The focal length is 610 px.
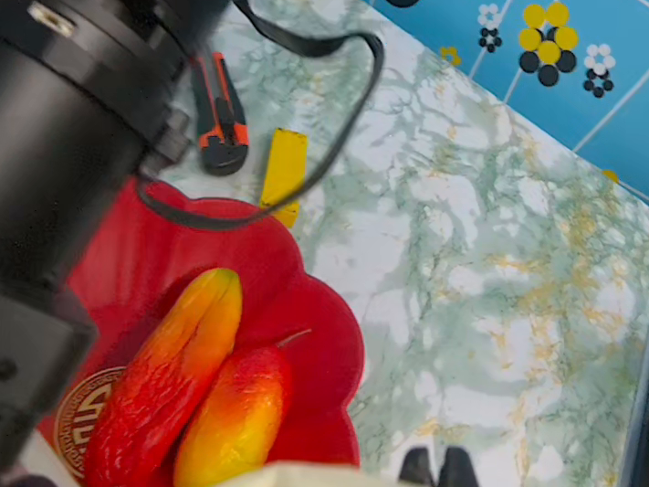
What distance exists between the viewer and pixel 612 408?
1.585ft

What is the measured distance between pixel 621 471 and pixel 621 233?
10.25 inches

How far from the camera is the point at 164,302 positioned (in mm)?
422

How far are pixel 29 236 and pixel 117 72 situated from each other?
32 millimetres

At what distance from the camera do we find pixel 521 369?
48.1 centimetres

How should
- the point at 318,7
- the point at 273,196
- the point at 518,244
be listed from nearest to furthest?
the point at 273,196 → the point at 518,244 → the point at 318,7

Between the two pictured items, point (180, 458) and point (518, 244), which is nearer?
point (180, 458)

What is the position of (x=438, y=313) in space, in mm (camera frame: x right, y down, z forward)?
(94, 49, 490)

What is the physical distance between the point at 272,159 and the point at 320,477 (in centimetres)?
45.3

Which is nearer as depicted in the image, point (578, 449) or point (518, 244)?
point (578, 449)

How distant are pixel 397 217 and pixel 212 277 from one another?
200 millimetres

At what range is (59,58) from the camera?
117mm

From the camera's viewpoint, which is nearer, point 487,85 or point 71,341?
point 71,341

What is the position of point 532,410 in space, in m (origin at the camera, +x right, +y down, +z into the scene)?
(0.158, 0.114, 0.461)

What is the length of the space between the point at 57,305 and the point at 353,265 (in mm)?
383

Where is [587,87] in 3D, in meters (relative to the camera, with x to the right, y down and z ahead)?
(0.325, -0.178, 0.696)

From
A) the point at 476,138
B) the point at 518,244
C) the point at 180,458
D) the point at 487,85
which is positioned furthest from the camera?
the point at 487,85

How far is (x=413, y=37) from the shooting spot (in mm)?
798

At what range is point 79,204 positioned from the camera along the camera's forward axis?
12.8 centimetres

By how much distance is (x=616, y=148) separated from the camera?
714mm

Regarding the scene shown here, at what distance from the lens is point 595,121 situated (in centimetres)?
71.2

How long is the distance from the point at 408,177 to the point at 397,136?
0.175 ft

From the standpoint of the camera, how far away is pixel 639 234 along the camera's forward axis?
2.077 ft
